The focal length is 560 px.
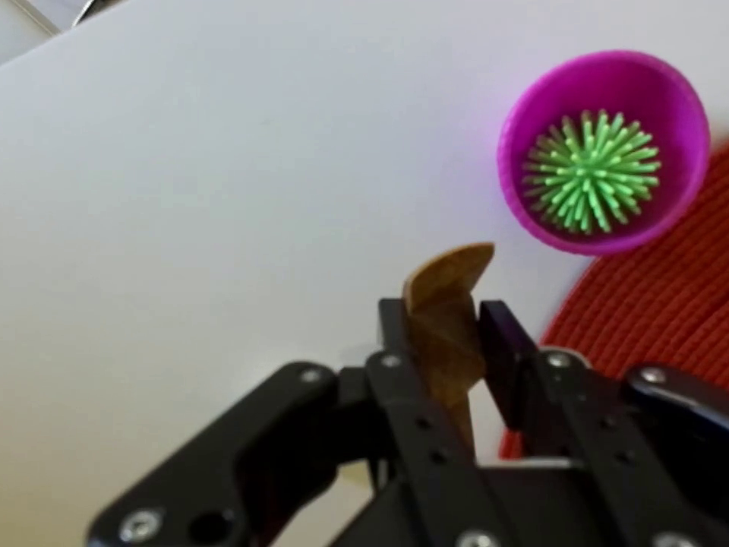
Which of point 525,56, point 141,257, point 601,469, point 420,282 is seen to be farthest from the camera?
point 141,257

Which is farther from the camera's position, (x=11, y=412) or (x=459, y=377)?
(x=11, y=412)

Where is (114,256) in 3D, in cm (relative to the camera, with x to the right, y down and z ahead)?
(-9.6, -0.7, 21.1)

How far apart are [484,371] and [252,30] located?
0.447 feet

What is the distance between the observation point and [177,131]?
19.9cm

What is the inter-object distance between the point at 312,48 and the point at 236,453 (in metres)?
0.145

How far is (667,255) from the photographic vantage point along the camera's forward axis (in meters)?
0.203

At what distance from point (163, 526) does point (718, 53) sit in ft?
0.693

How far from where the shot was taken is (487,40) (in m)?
0.188

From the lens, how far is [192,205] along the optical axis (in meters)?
0.205

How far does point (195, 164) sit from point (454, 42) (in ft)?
0.329

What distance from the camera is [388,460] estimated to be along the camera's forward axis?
0.096m

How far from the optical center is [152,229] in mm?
208

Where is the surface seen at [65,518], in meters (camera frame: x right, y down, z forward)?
(-0.132, 0.109, 0.242)

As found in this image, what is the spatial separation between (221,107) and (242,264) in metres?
0.057

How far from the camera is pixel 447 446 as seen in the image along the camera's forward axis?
3.63 inches

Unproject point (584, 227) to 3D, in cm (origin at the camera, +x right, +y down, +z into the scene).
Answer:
(6.7, -1.4, 17.2)

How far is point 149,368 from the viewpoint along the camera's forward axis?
22.3cm

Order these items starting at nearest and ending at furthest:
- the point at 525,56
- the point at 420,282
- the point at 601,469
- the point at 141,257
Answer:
the point at 601,469 < the point at 420,282 < the point at 525,56 < the point at 141,257

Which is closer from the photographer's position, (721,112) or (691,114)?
(691,114)

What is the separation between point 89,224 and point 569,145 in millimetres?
171

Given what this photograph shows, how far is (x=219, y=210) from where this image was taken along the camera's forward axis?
20.5 centimetres

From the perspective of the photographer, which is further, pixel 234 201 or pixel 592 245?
pixel 234 201
